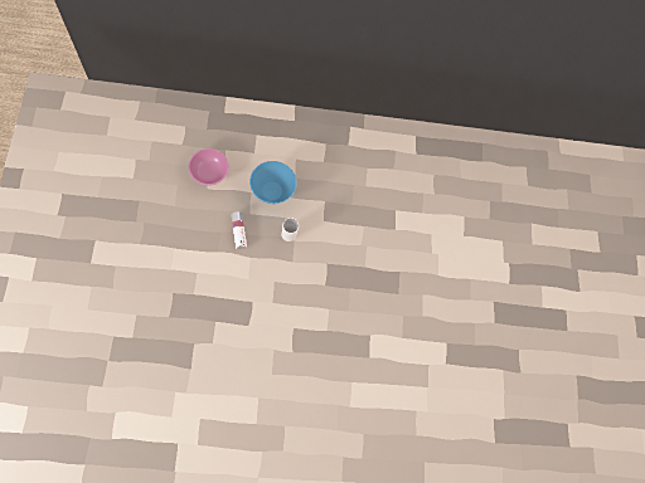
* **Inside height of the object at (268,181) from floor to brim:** 4.3cm
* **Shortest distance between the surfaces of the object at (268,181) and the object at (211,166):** 5.1cm
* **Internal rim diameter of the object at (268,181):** 8.7cm
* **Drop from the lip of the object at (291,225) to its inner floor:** 5.0cm
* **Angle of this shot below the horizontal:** 70°
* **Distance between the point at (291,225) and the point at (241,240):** 10.3cm
